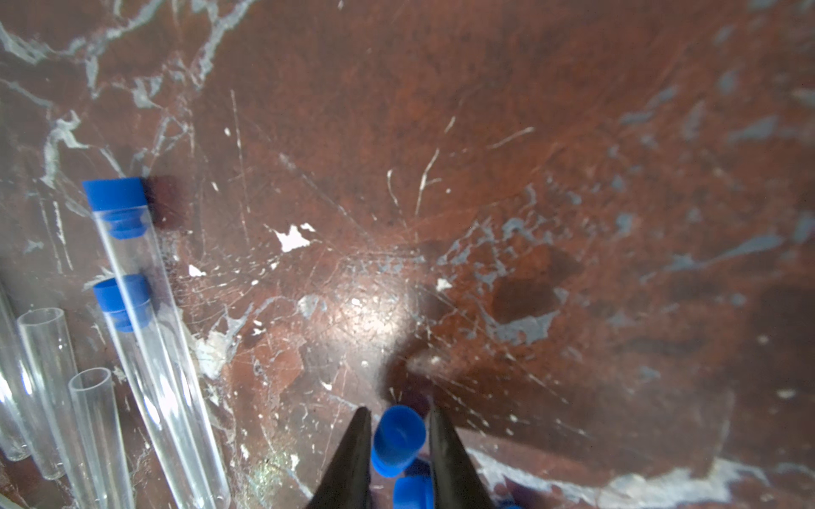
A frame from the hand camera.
Question: Estimate depth: the blue stopper. No need to be exact.
Answer: 96 mm

Question: The blue stopper: lateral and vertical shift needed to align the TCP? No need to be exact.
Answer: left 1 mm, then down 6 mm

